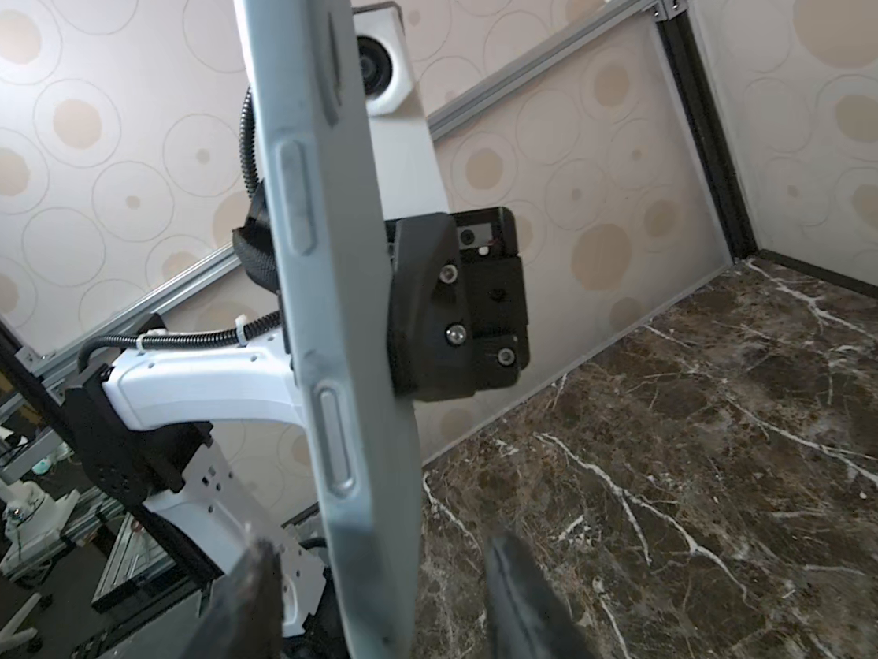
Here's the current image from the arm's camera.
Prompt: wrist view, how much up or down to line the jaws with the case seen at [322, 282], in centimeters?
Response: up 4.4

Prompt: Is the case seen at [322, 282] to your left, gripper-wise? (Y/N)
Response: Y

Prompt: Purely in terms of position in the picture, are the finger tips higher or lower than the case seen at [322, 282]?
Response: lower

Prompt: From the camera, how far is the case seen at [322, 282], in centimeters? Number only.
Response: 9.1

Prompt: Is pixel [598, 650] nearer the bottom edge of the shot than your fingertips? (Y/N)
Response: Y

